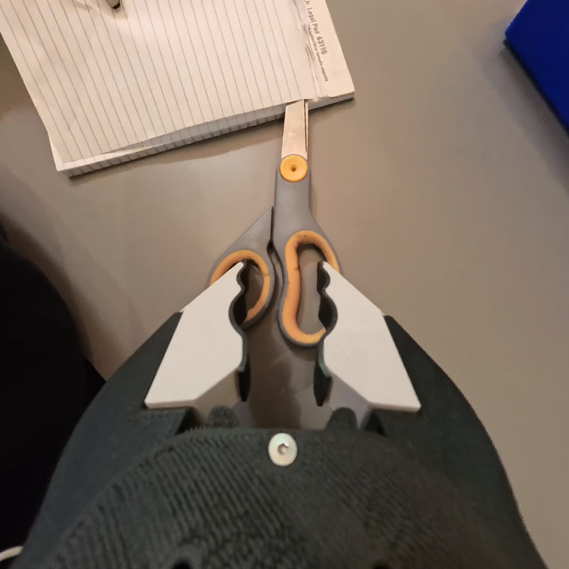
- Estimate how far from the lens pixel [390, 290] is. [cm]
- Somewhere near 15.4 cm.
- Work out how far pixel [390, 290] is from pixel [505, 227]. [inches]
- Looks like 3.5 in.
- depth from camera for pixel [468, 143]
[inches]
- Pixel [468, 143] sits about 6.4 in away.
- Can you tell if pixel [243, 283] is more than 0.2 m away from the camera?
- No
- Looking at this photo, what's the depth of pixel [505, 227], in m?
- 0.158 m or so.
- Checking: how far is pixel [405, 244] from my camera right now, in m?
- About 0.157 m.
